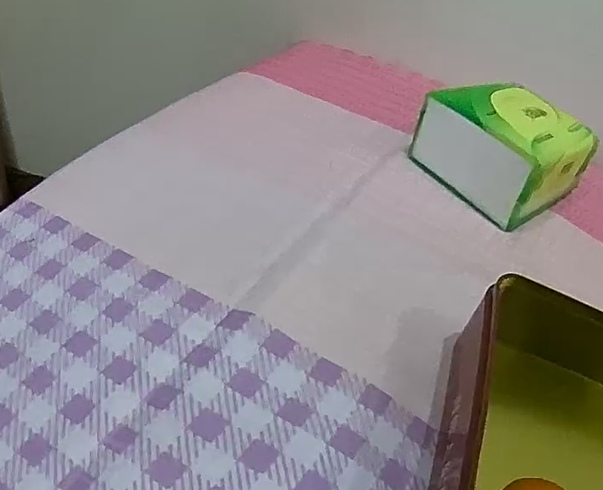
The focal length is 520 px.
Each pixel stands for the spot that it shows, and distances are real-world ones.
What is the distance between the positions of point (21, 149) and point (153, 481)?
1020 millimetres

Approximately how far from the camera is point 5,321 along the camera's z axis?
0.229 meters

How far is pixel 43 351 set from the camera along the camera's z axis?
0.219 metres

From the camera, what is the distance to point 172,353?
228 mm

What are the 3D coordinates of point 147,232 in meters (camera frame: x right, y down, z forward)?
(-0.086, -0.009, 0.288)

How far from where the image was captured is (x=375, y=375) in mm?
236

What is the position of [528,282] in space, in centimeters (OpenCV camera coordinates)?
(10.9, 1.2, 23.5)

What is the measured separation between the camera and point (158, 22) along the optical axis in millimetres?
668

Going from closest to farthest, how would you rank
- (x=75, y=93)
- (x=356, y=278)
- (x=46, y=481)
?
(x=46, y=481)
(x=356, y=278)
(x=75, y=93)

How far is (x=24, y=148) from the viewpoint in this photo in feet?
3.239

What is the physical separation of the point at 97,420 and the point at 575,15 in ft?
1.698

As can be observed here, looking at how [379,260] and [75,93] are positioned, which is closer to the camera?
[379,260]

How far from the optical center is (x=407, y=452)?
208 millimetres

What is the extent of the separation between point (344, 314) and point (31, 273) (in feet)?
0.550

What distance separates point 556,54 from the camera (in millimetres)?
456

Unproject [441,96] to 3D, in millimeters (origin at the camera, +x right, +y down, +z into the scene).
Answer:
(98, -109, 354)

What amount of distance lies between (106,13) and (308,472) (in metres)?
0.731

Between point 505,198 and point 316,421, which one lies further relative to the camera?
point 505,198

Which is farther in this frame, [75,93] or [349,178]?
[75,93]

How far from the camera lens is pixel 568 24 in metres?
0.433

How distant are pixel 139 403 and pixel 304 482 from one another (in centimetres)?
7.8

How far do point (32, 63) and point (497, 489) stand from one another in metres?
0.959

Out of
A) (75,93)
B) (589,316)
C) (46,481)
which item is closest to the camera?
(46,481)
